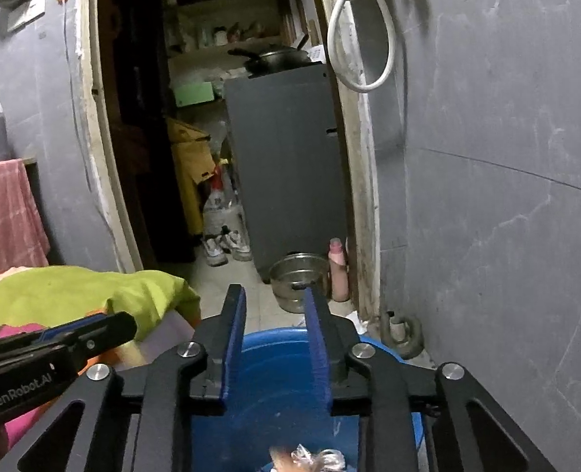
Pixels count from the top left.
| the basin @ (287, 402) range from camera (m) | 0.39 |
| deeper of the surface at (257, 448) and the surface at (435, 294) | surface at (435, 294) |
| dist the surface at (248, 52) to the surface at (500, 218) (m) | 1.10 |
